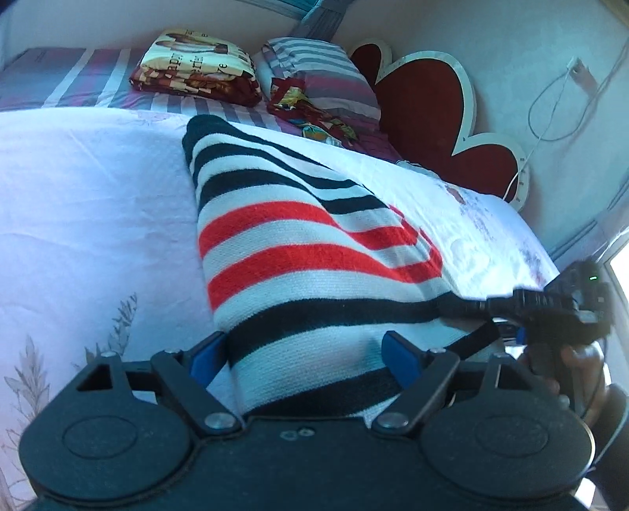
what is distance of point (521,199) to the camera
Use mm. 897 millimeters
Ranking point (448,47) and point (151,131) by distance from the camera, which comes out farther? Point (448,47)
What's the range from the camera to point (526,203)? Use mm. 908 millimeters
What's the distance to point (101,208) from the camera position? Use mm. 158 millimeters
Does point (259,209) lie beyond 90 millimeters of the camera? (yes/no) Yes
Say the depth of point (144,319). Use mm. 138 millimeters
